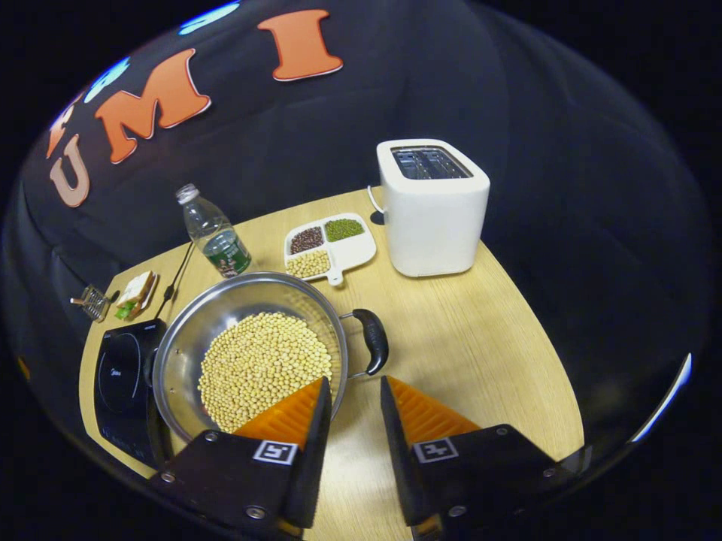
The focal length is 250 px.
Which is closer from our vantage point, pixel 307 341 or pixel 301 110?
pixel 307 341

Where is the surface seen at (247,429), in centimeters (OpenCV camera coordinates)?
(-5.0, 8.1, 7.6)

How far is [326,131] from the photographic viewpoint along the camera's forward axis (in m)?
0.493

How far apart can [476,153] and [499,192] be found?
14.8cm

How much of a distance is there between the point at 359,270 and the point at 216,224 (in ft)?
0.726

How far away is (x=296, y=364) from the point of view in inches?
9.76

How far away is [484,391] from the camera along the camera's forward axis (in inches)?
7.97

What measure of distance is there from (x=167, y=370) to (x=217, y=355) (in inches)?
3.18

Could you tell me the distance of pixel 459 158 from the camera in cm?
27.3

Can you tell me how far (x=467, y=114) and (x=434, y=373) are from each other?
654 mm

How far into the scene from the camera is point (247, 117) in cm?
42.7

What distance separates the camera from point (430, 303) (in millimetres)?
299

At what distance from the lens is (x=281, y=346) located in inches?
10.53

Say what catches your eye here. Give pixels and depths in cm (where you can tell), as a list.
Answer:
- plastic bottle [215,233]: 27.5 cm
- plated sandwich [136,293]
- white toaster [433,207]: 24.1 cm
- wire basket [91,300]
- black induction cooktop [122,376]
- steel pot [230,300]: 29.5 cm

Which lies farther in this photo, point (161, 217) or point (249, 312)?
point (161, 217)

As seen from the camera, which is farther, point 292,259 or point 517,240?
point 517,240

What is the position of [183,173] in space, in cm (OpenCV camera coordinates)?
(-47.8, -30.8, 47.2)

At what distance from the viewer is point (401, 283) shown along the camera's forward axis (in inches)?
13.02
